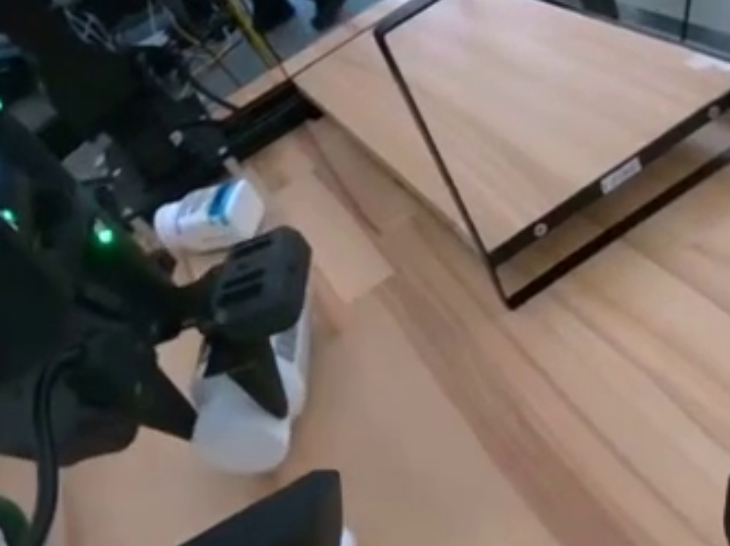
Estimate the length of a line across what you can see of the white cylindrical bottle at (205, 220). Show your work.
Actual size ≈ 9.2 cm
Edges: (159, 236), (261, 202)
Apparent size = √((261 − 159)² + (236 − 202)²) = 108 px
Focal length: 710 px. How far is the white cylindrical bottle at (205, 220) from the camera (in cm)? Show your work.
Distance = focal length × actual size ÷ apparent size = 710 × 9.2 ÷ 108 = 60.5 cm
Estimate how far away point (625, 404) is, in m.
0.361
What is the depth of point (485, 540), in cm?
34.0
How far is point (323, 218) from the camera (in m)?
0.585
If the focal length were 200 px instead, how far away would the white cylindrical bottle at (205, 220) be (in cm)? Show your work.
Distance = focal length × actual size ÷ apparent size = 200 × 9.2 ÷ 108 = 17.0 cm
